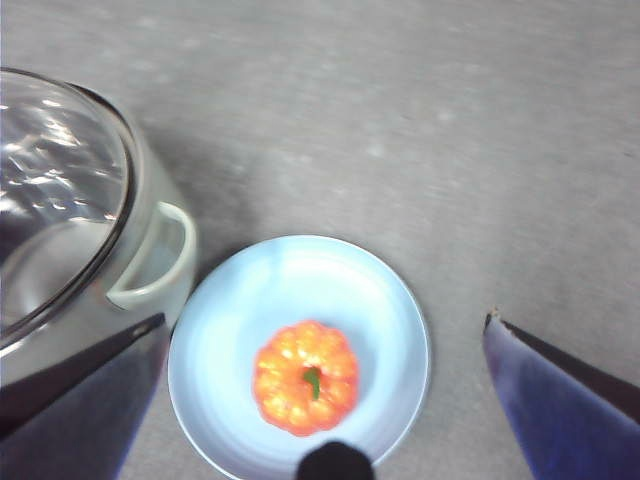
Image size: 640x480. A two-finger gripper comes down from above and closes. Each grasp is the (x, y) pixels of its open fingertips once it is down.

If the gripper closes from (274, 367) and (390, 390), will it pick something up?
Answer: No

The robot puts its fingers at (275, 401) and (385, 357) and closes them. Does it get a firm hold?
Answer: No

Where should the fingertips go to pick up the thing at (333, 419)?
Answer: [[249, 408], [361, 356]]

